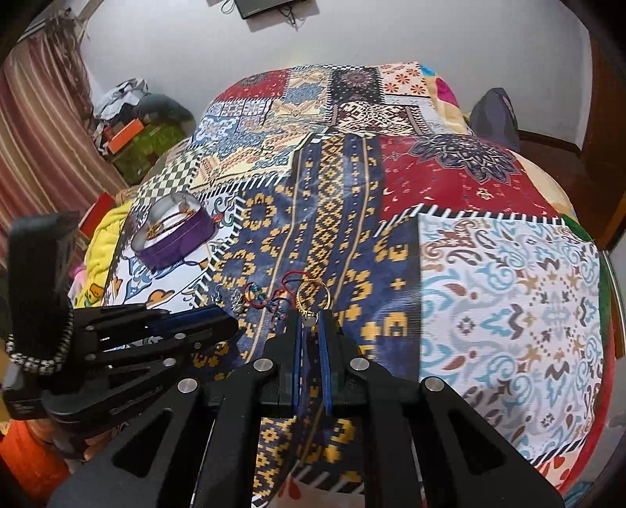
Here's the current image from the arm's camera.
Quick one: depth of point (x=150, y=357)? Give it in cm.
Roughly 10.9 cm.

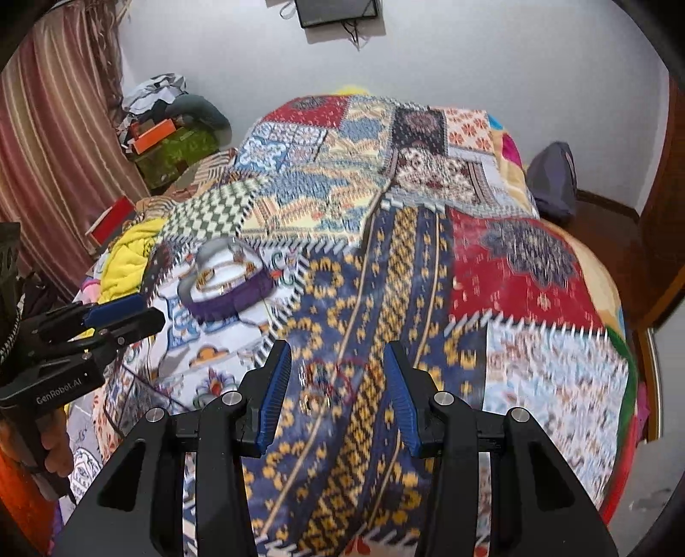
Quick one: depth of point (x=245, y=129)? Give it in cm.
Roughly 150.2 cm.

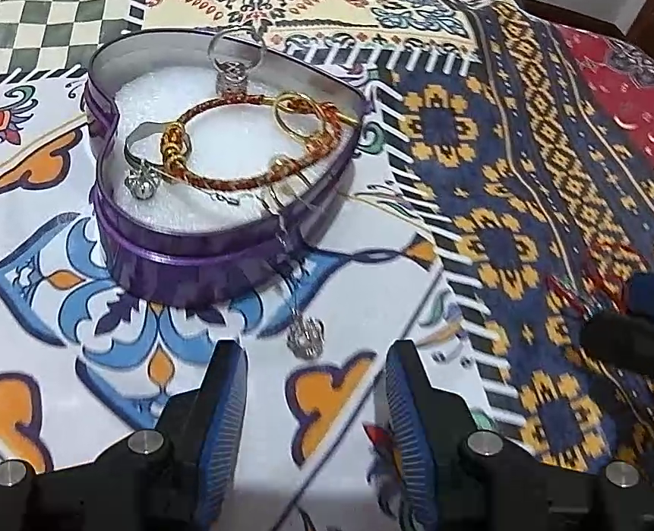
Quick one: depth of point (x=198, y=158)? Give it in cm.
Roughly 13.8 cm.

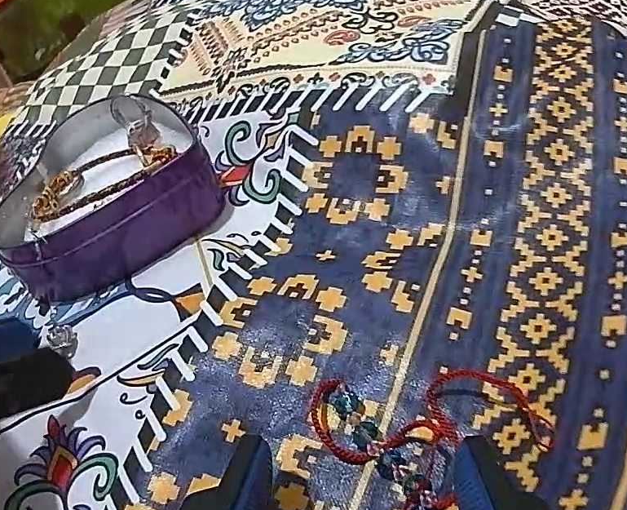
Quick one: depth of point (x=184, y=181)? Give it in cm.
Roughly 18.9 cm.

